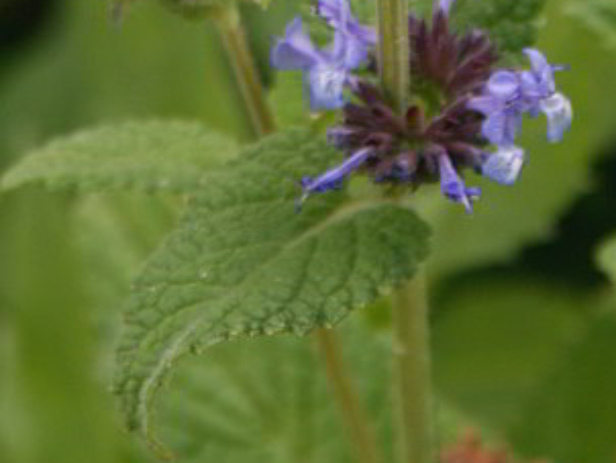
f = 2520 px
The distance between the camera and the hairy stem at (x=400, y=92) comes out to 36.4 cm.
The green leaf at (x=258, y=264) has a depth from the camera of 35.1 cm.
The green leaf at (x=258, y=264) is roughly 2.5 cm across.
